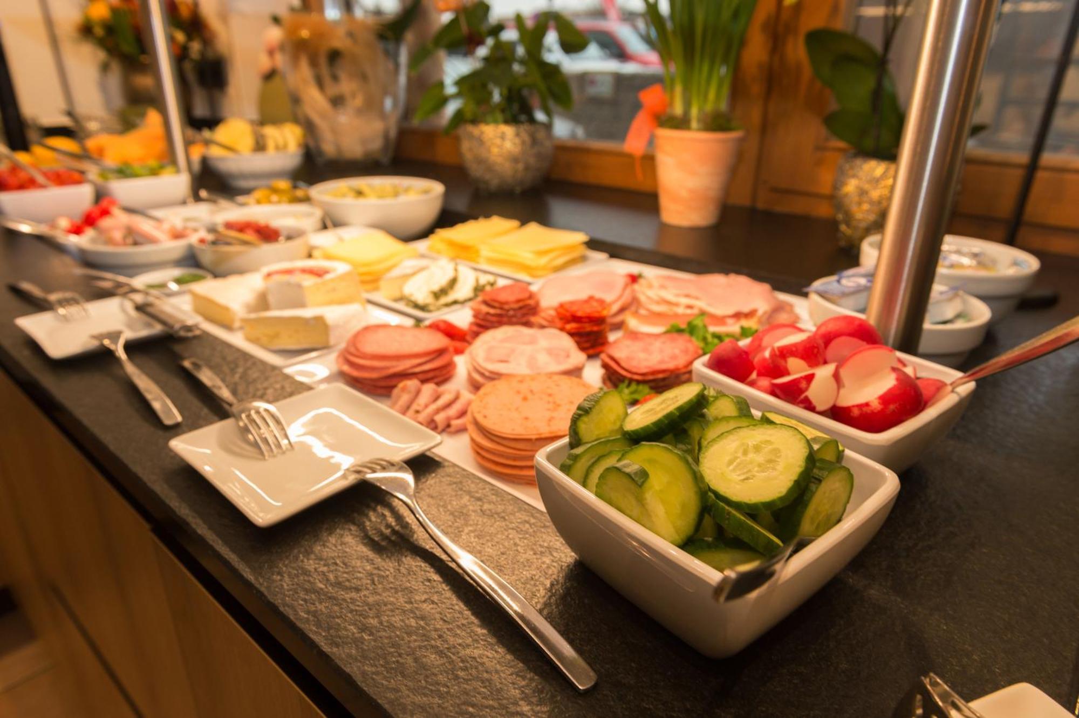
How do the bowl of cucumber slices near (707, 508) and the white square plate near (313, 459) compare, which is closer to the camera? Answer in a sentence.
The bowl of cucumber slices is the nearer one.
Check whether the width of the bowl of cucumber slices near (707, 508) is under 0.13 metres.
No.
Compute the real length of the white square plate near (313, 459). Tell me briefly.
Best guess, 0.168 metres.
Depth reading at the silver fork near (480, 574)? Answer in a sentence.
Its depth is about 0.493 metres.
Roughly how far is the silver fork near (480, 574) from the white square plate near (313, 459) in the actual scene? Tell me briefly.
Close to 0.180 metres.
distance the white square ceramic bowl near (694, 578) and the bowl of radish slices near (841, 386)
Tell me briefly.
Estimated: 0.214 metres.
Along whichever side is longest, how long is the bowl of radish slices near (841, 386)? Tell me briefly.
About 0.166 metres, I think.
